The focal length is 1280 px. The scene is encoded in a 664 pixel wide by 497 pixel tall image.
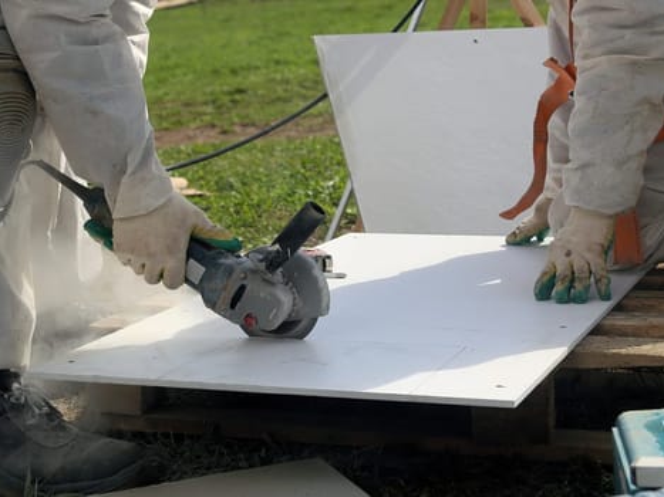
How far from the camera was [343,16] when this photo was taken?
1552 centimetres

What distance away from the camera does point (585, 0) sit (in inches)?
109

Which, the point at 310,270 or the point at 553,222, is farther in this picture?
the point at 553,222

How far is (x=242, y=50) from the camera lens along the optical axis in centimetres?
1410

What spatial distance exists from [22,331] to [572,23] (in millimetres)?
1462

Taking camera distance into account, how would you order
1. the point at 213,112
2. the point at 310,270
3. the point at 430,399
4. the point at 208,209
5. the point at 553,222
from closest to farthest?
the point at 430,399
the point at 310,270
the point at 553,222
the point at 208,209
the point at 213,112

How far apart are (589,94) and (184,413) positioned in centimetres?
109

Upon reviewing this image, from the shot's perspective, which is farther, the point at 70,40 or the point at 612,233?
the point at 612,233

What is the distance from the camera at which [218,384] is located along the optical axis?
2.29 m

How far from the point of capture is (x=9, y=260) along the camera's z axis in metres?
2.48

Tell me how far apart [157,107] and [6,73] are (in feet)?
27.1

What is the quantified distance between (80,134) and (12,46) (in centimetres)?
22

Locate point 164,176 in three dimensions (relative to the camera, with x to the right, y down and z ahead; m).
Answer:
(-0.31, -0.13, 2.39)

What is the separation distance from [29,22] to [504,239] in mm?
1629

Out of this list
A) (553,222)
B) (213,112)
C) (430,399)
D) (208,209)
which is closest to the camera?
(430,399)

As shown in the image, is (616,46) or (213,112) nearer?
(616,46)

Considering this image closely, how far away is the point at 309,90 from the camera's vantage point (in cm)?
1081

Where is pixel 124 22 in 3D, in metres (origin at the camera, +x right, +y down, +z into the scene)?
(-0.45, -0.49, 2.78)

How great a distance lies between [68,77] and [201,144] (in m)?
6.04

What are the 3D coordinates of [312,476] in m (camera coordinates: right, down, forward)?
(-0.04, 0.41, 2.33)

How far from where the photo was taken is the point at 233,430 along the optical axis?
2.67 meters

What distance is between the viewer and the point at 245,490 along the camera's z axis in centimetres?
229

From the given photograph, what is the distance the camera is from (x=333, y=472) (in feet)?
7.68
